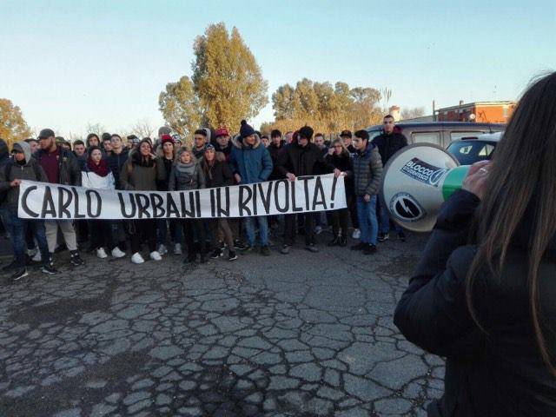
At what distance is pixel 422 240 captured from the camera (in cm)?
702

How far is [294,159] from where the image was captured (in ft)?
22.2

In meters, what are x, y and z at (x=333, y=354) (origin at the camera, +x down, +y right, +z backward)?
(1.18, 0.44, -3.34)

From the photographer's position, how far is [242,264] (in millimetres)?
5973

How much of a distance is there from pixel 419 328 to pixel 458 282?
0.16 metres

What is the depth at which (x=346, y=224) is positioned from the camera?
6.96 meters

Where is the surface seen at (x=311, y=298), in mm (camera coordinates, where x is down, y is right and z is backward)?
(989, 368, -4559)

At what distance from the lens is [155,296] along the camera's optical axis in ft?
15.8

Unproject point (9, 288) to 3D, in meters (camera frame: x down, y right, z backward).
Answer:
(1.03, -3.44, -5.32)

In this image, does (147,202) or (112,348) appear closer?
(112,348)

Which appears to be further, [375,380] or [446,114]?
[446,114]

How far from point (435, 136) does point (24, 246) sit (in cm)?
749

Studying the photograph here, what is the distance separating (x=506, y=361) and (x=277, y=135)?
23.9 ft

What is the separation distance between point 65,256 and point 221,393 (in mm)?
4975

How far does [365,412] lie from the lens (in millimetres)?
2629

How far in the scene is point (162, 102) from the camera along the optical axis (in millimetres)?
43031

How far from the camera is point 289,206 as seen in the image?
6.67 m

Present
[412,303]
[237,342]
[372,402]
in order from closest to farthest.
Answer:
[412,303] < [372,402] < [237,342]

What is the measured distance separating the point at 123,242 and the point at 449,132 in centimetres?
657

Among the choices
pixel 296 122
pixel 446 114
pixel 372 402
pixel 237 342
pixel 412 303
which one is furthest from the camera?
pixel 446 114

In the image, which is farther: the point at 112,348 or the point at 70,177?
the point at 70,177

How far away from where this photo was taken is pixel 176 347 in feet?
11.7

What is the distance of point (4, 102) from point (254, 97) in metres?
27.2
